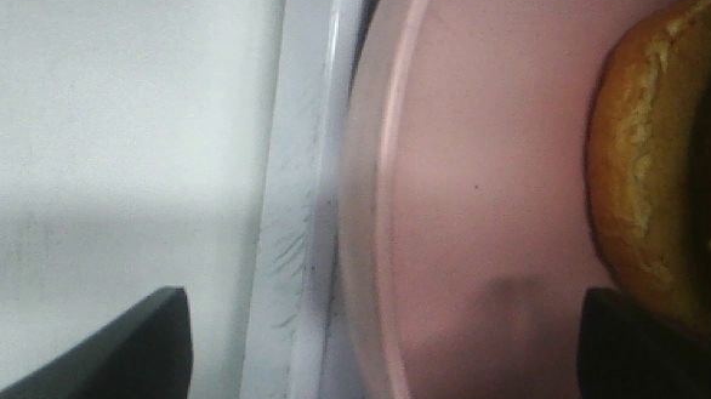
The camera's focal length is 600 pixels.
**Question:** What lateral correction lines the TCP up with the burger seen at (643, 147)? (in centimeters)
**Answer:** 7.4 cm to the right

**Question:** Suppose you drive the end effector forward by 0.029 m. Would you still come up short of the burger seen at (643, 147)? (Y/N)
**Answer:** Y

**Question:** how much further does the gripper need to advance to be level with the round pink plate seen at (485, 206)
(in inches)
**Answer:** 1.9 in

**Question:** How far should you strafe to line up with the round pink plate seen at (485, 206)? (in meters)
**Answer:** 0.027 m to the right

